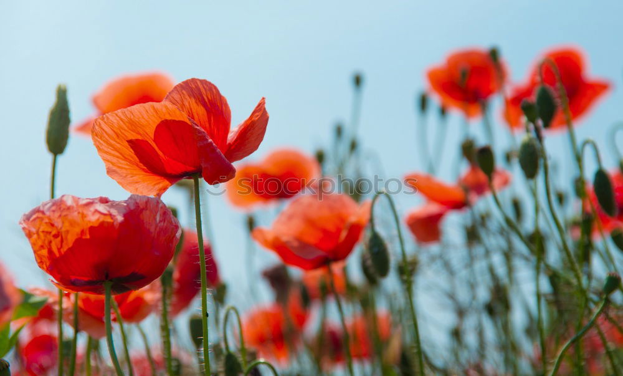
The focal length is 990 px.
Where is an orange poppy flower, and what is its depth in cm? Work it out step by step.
Position in the image: (176, 138)
Edge pixels: (98, 152), (267, 122)
Apparent size = √((267 − 98)² + (152 − 122)²) = 172 px
Real size ≈ 6.1 cm
Depth = focal length × real size ÷ apparent size = 990 × 6.1 ÷ 172 = 35.1 cm
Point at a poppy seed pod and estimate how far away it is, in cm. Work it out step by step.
Position in the image: (58, 123)
Edge pixels: (55, 154), (62, 85)
Apparent size = √((62 − 55)² + (154 − 85)²) = 69 px
Real size ≈ 2.8 cm
Depth = focal length × real size ÷ apparent size = 990 × 2.8 ÷ 69 = 40.2 cm
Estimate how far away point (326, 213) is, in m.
0.467
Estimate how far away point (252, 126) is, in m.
0.348
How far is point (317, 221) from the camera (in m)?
0.465
